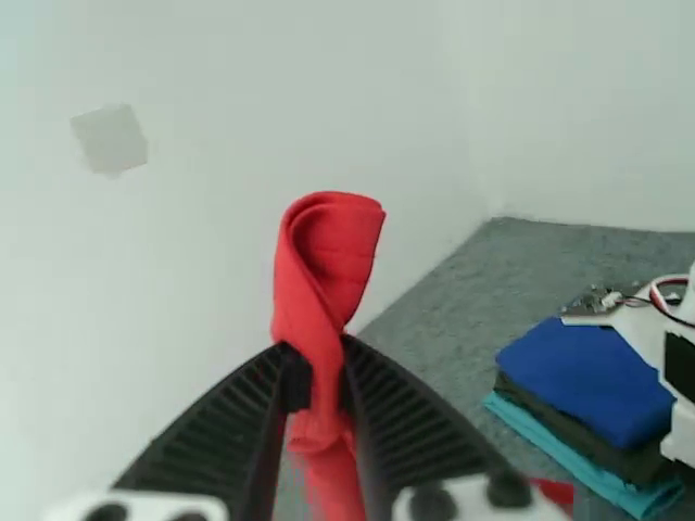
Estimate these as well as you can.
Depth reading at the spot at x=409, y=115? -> about 0.741 m
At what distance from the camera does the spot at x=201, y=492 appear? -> about 0.079 m
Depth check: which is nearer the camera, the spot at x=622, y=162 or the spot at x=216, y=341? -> the spot at x=216, y=341
